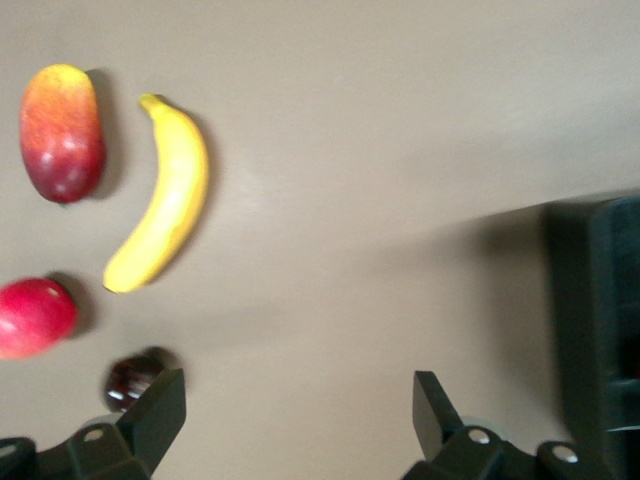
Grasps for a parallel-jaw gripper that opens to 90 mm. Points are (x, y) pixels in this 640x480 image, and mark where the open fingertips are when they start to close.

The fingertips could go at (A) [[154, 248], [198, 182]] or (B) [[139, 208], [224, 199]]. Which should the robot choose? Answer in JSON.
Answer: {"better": "B", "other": "too_narrow"}

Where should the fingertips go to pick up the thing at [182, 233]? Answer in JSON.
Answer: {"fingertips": [[151, 199], [212, 214]]}

